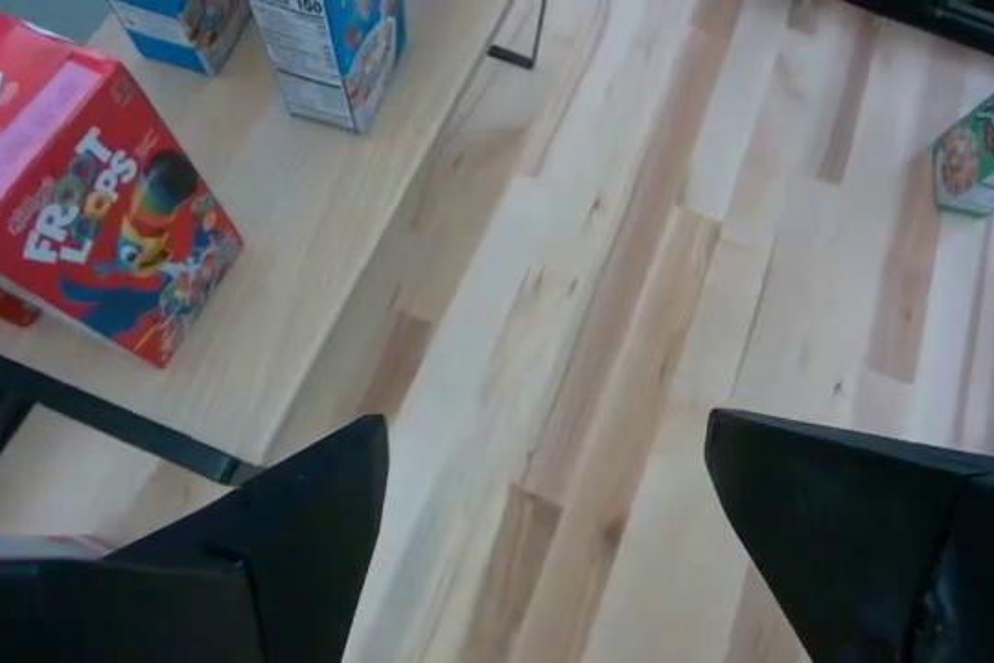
What's the spacing between the jaw tips and the blue box seen at (184, 30)?
[a] 50.1cm
[b] 29.5cm
b
